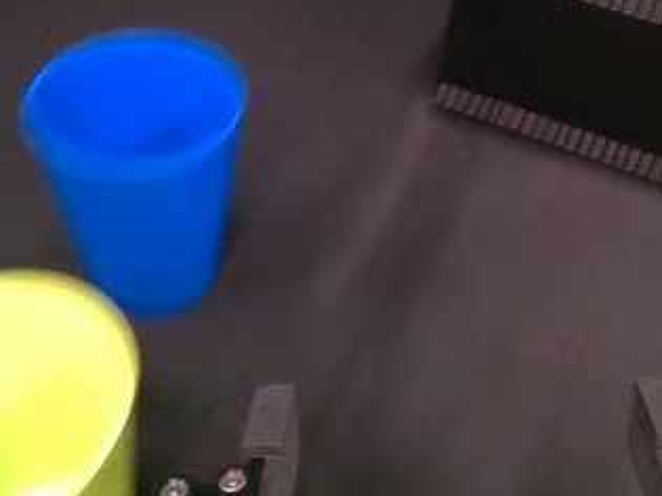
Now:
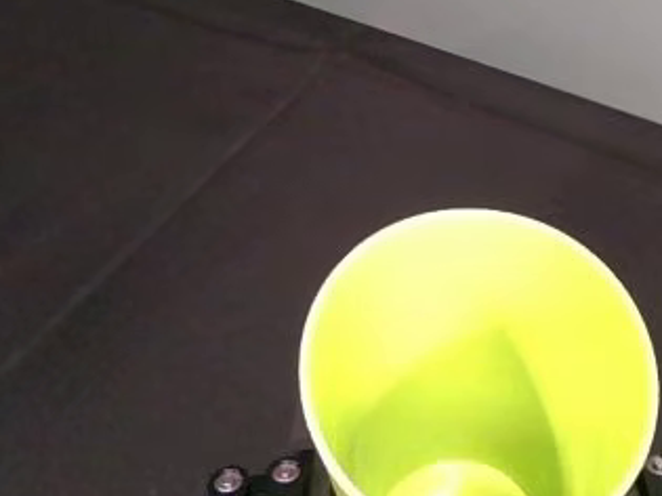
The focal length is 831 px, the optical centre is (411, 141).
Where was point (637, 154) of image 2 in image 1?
out of view
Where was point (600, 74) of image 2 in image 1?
out of view
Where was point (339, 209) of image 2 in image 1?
out of view
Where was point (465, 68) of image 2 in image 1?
out of view
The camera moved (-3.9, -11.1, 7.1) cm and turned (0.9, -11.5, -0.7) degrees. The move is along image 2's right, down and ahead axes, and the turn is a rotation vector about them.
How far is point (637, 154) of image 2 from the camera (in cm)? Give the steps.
Same point in image 1: out of view, so can't triangulate
Depth ≈ 42.1 cm
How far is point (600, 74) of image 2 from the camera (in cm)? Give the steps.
Same point in image 1: out of view, so can't triangulate
Depth ≈ 76.1 cm
